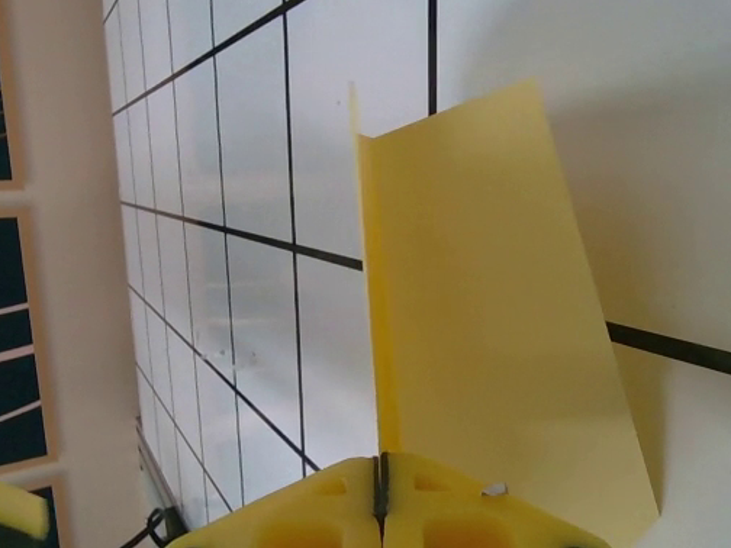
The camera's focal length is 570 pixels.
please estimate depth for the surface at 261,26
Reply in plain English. 25.8 cm or so.
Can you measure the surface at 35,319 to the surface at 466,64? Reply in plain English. Roughly 69.9 cm in a straight line.
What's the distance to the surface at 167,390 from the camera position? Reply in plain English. The surface at 167,390 sits about 55.3 cm away.
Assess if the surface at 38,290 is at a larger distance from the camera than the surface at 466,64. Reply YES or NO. YES
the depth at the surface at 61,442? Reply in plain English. I'd estimate 72.8 cm.
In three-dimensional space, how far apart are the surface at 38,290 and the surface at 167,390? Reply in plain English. It comes to 25.9 cm.
